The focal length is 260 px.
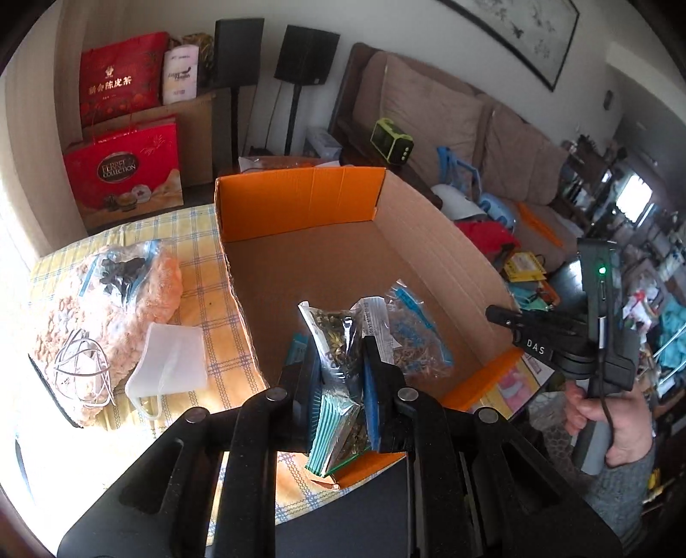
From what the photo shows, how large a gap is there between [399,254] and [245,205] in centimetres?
22.4

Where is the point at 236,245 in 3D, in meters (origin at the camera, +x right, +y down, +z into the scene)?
(-0.132, -0.040, 0.319)

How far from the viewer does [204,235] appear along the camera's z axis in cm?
32.2

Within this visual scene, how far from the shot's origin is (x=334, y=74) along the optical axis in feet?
2.88

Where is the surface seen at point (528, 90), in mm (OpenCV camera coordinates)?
(1312, -1302, 1140)

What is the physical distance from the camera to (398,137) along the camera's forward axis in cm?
60.0

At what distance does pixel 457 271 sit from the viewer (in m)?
0.30

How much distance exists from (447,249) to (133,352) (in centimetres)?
35.9

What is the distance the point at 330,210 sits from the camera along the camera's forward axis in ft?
1.20

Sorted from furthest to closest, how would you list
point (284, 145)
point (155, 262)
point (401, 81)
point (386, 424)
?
point (284, 145) → point (401, 81) → point (155, 262) → point (386, 424)

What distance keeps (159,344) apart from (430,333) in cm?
24.4

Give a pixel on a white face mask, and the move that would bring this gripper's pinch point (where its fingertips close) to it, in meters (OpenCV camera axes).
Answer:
(171, 360), offset (-0.127, 0.028, 0.033)

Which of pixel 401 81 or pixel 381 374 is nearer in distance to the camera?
pixel 381 374

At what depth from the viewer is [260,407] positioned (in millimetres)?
71

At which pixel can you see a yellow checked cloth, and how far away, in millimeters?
(206, 300), 263 millimeters

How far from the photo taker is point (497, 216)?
87.1cm

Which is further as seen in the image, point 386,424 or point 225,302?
point 225,302

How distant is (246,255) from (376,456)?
0.27 meters

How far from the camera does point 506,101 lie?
117.0cm

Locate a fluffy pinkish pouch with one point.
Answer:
[86,308]
